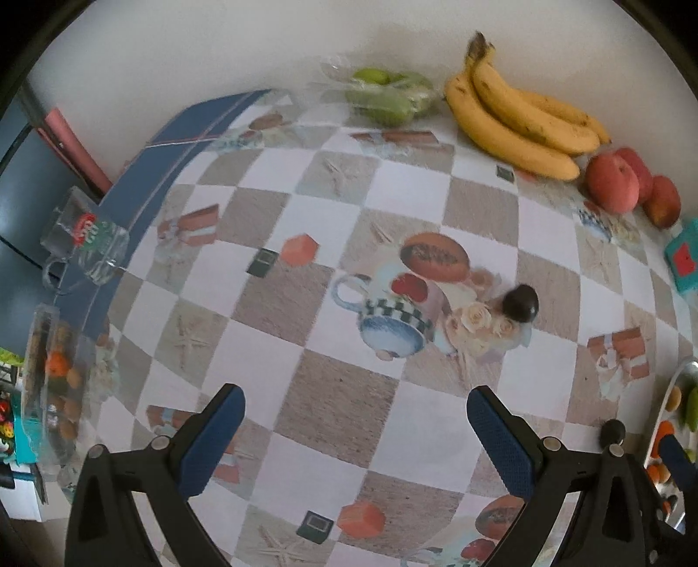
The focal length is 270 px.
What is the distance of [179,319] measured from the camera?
198 millimetres

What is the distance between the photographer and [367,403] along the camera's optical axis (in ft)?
0.532

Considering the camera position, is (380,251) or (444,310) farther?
(380,251)

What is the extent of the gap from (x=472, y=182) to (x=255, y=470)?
296mm

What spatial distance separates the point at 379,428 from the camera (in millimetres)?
156

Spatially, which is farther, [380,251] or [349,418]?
[380,251]

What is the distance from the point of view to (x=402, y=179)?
0.219 m

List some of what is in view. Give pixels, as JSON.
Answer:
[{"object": "glass mug", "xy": [83, 236]}, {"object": "clear container", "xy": [48, 384]}]

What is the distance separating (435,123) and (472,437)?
323 mm

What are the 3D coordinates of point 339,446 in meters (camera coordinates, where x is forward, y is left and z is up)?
(0.154, 0.009, -0.088)

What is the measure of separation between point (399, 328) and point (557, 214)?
0.644 feet

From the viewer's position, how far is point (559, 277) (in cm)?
17.3

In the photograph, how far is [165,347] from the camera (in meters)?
0.190

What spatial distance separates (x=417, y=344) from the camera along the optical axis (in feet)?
0.565

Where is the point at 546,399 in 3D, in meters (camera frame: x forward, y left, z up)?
(0.146, -0.137, -0.066)

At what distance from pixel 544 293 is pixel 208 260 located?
286 millimetres

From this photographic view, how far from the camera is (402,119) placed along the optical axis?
9.42 inches

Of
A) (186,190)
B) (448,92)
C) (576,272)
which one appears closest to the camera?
(576,272)
